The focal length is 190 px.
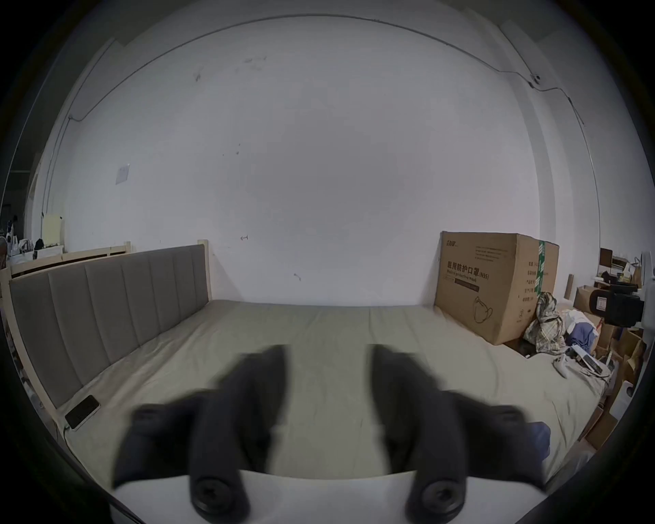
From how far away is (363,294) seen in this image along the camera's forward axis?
117.9 centimetres

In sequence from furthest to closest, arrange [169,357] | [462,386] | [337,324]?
[337,324] → [169,357] → [462,386]

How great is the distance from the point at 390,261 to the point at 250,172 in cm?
102.8

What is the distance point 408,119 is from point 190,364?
1.747m

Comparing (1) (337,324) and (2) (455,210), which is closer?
(1) (337,324)

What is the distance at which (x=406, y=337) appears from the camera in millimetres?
760

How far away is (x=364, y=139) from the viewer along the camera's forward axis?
1037 millimetres

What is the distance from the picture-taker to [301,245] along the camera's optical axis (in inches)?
44.33

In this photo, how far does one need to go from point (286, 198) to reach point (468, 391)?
4.023ft

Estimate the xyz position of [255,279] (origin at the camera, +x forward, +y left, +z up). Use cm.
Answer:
(114.7, 45.2, -10.7)

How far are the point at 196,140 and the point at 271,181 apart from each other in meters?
0.717

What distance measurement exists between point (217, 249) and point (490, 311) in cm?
156.4

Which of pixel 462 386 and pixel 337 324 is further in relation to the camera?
pixel 337 324

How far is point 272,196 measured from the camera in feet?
3.534

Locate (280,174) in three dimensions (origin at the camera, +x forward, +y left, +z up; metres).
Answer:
(1.058, 0.285, 0.528)

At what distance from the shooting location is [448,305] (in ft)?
3.389

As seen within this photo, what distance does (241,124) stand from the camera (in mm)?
989

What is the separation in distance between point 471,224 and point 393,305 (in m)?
0.824

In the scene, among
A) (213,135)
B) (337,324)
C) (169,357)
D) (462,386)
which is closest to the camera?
(462,386)

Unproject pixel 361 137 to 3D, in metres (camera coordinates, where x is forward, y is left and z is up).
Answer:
(1.034, -0.207, 0.784)

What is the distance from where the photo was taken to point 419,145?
1.046 metres

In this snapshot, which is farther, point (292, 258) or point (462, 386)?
point (292, 258)

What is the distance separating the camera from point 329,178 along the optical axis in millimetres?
1072
